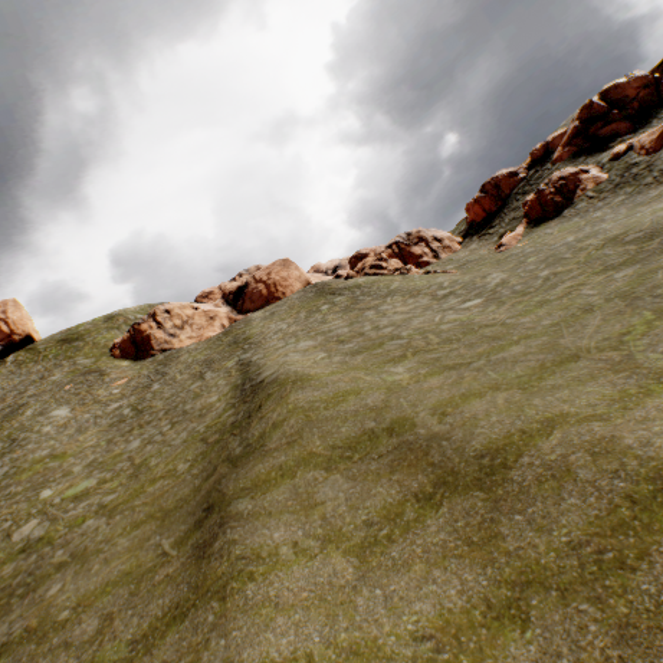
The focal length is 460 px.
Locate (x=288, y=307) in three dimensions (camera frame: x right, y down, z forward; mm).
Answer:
(-4183, -2417, 43347)

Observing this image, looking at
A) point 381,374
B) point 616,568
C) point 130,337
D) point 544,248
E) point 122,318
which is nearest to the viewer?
point 616,568

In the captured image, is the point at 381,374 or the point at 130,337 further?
the point at 130,337

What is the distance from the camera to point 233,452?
1759 centimetres

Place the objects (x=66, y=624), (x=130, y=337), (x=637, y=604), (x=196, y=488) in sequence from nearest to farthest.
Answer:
(x=637, y=604), (x=66, y=624), (x=196, y=488), (x=130, y=337)

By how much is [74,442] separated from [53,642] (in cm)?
2086

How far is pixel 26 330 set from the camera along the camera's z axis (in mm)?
70584

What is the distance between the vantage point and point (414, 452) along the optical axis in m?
12.8

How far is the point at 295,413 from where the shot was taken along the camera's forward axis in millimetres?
17123

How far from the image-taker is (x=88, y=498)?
21.6 metres

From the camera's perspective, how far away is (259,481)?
14.2 metres

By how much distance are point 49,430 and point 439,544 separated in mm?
33342

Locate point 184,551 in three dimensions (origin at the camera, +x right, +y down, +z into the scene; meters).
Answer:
(-4.07, 6.00, 13.00)

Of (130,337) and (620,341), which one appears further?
(130,337)

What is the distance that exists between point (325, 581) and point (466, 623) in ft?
9.61

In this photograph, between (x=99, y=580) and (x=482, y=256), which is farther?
(x=482, y=256)

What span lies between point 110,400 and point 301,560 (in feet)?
109

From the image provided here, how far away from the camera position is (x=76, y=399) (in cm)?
3987

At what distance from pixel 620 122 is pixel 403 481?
1671 inches

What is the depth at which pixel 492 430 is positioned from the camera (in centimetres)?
1206

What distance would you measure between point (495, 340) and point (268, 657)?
13973mm

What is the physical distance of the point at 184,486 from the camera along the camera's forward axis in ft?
58.7

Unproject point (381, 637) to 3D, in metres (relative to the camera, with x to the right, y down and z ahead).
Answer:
(0.80, 5.05, 8.17)
